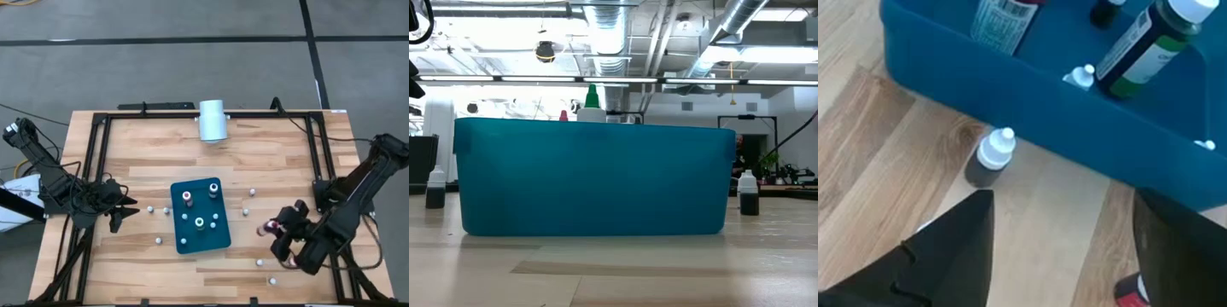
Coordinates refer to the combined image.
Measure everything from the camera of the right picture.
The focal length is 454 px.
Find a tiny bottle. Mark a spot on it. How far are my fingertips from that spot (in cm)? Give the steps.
Where the fingertips would meet: at (1068, 211), depth ≈ 11.0 cm
Tiny bottle: at (992, 154), depth ≈ 23.6 cm
Forward = object depth - fingertip depth = 23.6 - 11.0 = 12.6 cm
Right of the fingertips ≈ -2.7 cm
Down from the fingertips ≈ -0.8 cm
Distance = √(forward² + right² + down²) = √(12.6² + (-2.7)² + (-0.8)²) = 12.9 cm
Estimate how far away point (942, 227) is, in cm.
8.3
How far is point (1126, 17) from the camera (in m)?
0.394
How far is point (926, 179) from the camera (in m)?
0.252
